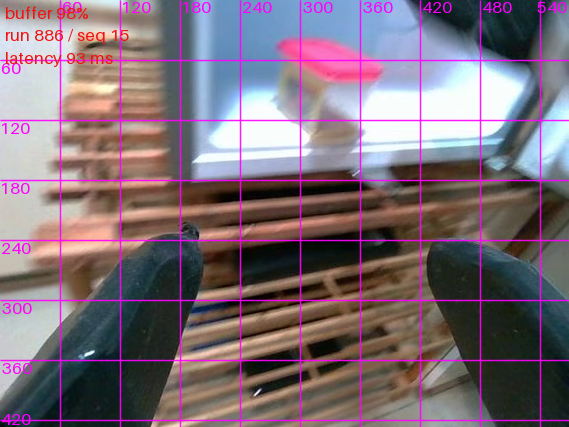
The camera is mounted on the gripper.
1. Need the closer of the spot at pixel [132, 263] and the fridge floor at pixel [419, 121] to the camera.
The spot at pixel [132, 263]
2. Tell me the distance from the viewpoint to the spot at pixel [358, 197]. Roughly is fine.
Around 36cm
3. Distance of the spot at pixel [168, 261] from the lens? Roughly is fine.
Around 8cm
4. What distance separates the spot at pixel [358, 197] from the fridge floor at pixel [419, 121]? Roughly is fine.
Around 12cm
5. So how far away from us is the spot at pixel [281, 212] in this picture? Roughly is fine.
Around 33cm
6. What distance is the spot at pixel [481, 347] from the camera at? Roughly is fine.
Around 8cm
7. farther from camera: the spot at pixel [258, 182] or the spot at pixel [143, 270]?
The spot at pixel [258, 182]
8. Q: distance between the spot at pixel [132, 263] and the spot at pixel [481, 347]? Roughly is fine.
Around 8cm
